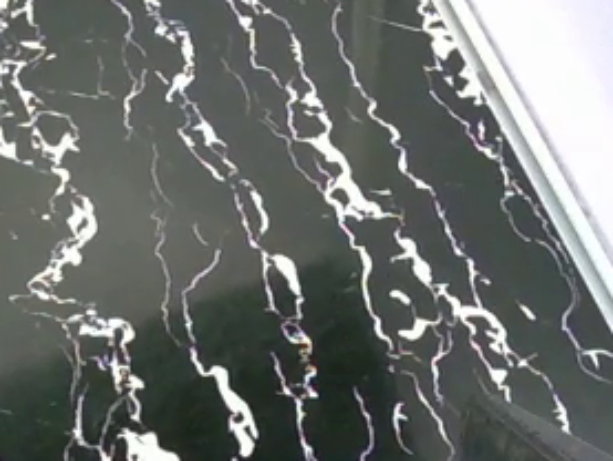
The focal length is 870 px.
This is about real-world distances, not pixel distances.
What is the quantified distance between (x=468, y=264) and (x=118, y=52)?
25.2cm

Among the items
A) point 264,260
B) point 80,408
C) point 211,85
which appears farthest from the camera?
point 211,85

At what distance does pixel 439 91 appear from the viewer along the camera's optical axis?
1.764 feet

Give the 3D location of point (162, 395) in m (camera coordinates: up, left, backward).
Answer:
(-0.092, 0.080, -0.472)

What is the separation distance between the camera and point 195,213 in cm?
51.0

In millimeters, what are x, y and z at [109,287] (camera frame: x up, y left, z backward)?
(-33, 114, -494)

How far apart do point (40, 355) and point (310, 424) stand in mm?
158

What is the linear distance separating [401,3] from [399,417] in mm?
258

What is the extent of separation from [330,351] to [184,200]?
0.408 feet

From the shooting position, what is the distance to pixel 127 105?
0.535 metres

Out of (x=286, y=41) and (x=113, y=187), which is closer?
(x=113, y=187)

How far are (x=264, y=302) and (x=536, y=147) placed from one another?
18.3cm

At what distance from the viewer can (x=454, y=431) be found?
46.6 centimetres

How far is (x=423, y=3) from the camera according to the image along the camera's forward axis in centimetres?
56.0

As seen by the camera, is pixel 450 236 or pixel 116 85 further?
pixel 116 85

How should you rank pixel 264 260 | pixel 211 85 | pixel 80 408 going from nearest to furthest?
pixel 80 408 < pixel 264 260 < pixel 211 85

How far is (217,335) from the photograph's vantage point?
48.4 cm

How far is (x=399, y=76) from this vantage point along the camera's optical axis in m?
0.541

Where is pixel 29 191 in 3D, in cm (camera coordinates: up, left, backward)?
(2.4, 16.8, -51.5)

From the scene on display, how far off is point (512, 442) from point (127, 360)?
1.248 ft

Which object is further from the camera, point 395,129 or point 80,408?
point 395,129

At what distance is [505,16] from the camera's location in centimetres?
53.0

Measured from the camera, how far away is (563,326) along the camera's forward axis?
48.6 centimetres
